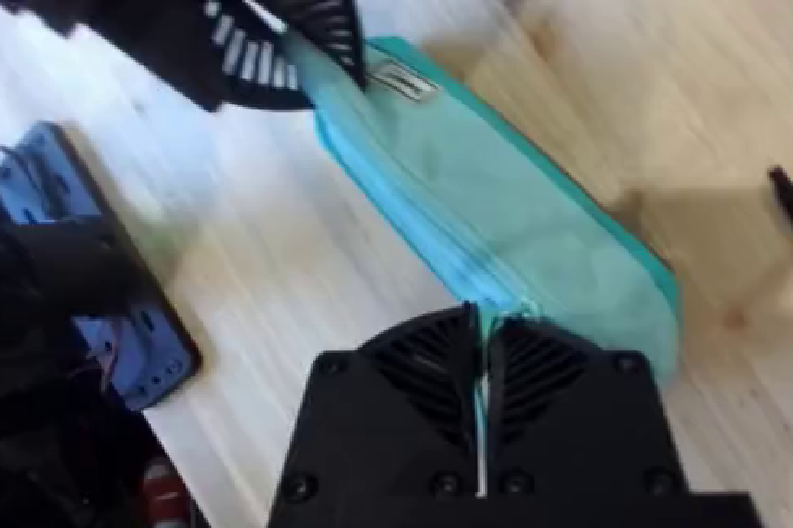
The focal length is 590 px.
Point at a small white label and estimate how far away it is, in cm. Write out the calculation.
Location: (391, 73)
Edges: (378, 67), (431, 95)
Span in pixels = sqrt((431 - 378)^2 + (95 - 67)^2) = 60 px
Physical span ≈ 2.9 cm
Distance from the camera = focal length * physical span / span in pixels = 590 * 2.9 / 60 = 28.5 cm
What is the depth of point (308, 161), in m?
0.357
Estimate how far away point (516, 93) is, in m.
0.316
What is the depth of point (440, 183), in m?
0.251
